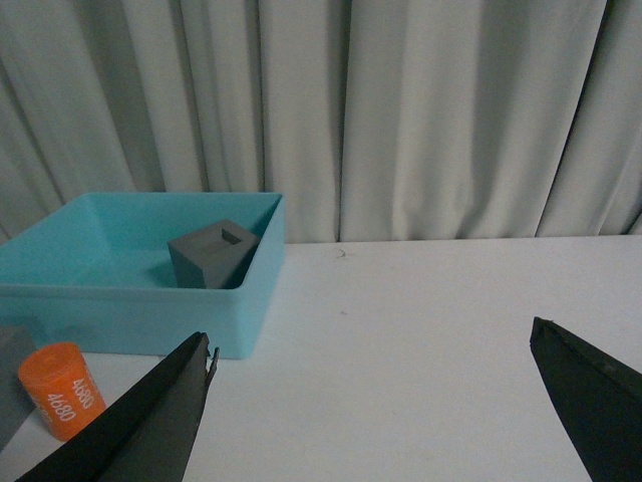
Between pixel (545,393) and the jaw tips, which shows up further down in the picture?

pixel (545,393)

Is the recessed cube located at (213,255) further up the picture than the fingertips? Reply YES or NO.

YES

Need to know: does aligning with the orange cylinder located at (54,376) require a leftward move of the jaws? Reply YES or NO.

YES

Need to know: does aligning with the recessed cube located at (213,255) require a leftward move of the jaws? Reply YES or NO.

YES

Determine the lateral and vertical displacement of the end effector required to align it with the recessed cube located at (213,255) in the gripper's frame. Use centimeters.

13.9 centimeters to the left, then 18.1 centimeters down

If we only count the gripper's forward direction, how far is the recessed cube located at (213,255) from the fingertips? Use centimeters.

33.4 centimeters

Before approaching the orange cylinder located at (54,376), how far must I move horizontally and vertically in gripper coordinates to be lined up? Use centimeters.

23.1 centimeters to the left, then 18.9 centimeters down

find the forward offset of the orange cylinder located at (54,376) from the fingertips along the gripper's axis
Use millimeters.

154 millimeters

